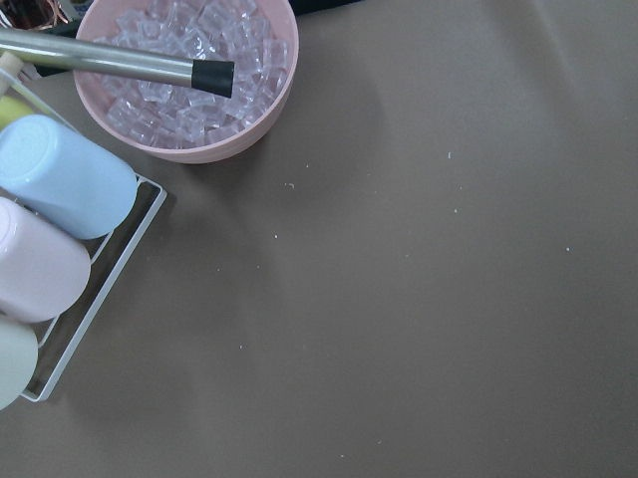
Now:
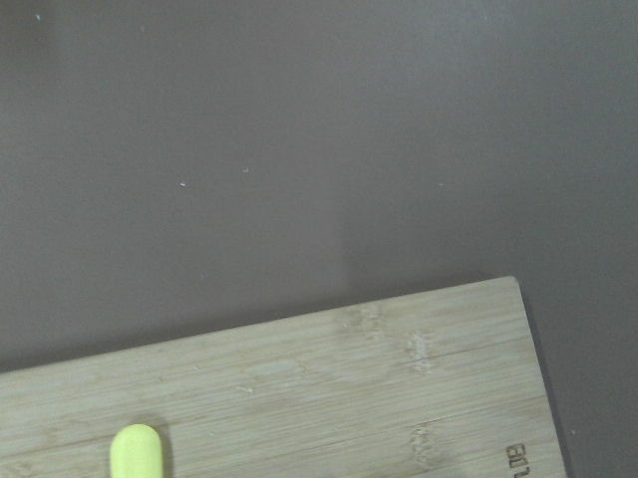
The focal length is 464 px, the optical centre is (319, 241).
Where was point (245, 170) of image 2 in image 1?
[380, 440]
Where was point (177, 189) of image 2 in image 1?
[339, 457]
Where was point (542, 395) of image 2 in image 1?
out of view
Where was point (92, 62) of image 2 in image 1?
[277, 374]
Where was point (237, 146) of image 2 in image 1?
[373, 424]
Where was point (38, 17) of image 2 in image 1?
[240, 346]
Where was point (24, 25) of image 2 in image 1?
[233, 353]
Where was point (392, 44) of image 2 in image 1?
[464, 337]
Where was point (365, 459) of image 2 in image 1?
out of view
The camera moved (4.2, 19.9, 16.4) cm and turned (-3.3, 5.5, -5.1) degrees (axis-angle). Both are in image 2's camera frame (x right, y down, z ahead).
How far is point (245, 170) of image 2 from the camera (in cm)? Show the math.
Same point in image 1: (380, 440)
Lens distortion: small
Corrected for the turn = (380, 440) rotated by (3.3, -5.5, 5.1) degrees = (318, 411)
Parallax in y = 411 − 170 = 241 px
Pixels from centre = 411 − 241 = 170 px
Depth = (focal length × move down − pixels from centre × move ahead) ÷ parallax = (464 × 19.9 − 170 × 16.4) ÷ 241 = (9233.6 − 2788) ÷ 241 = 6445.6 ÷ 241 = 26.7 cm
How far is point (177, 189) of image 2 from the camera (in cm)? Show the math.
Same point in image 1: (339, 457)
Lens distortion: small
Corrected for the turn = (339, 457) rotated by (3.3, -5.5, 5.1) degrees = (277, 425)
Parallax in y = 425 − 189 = 236 px
Pixels from centre = 425 − 241 = 184 px
Depth = (focal length × move down − pixels from centre × move ahead) ÷ parallax = (464 × 19.9 − 184 × 16.4) ÷ 236 = (9233.6 − 3017.6) ÷ 236 = 6216 ÷ 236 = 26.3 cm
